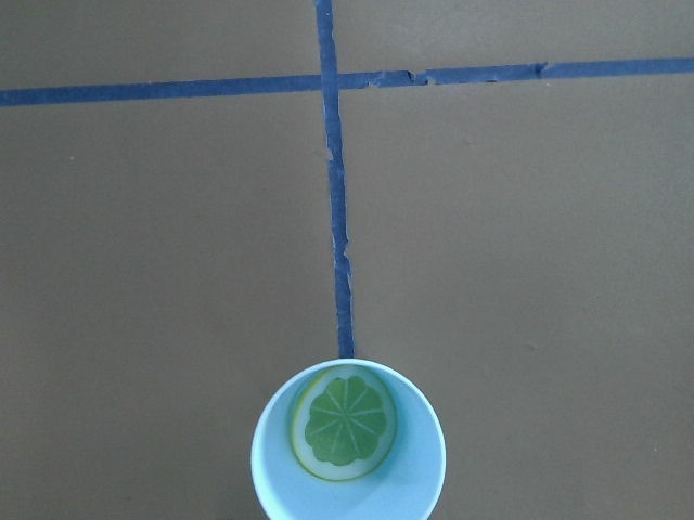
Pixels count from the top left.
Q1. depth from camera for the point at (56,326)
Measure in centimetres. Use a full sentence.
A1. The camera sees the point at (56,326) at a depth of 27.8 cm.

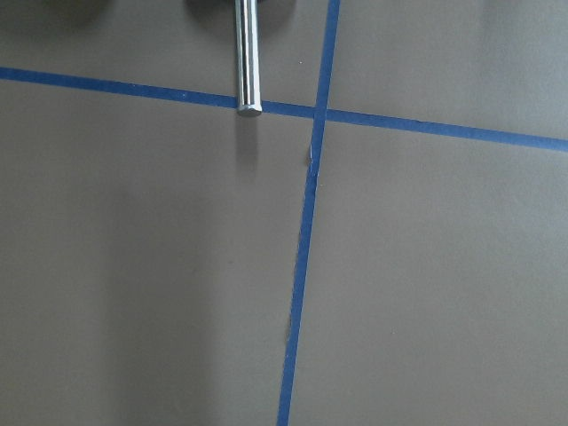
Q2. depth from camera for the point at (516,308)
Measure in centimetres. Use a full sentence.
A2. The camera sees the point at (516,308) at a depth of 37.5 cm.

